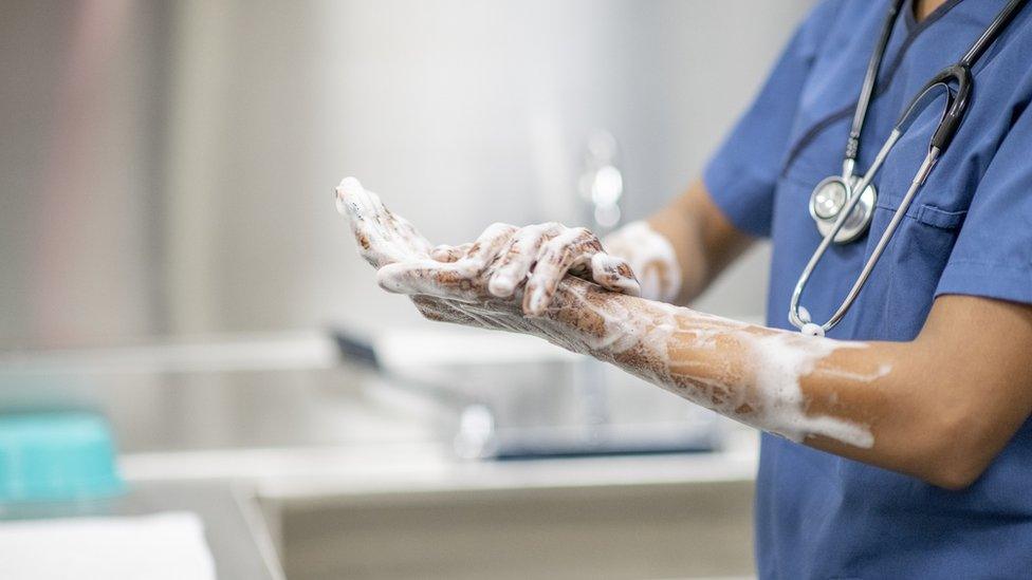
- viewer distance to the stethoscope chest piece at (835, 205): 1151mm
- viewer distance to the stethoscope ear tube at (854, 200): 1122mm
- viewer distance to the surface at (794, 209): 1226mm
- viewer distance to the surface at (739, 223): 1375mm
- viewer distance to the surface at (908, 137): 1106mm
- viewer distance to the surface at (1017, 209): 1010mm
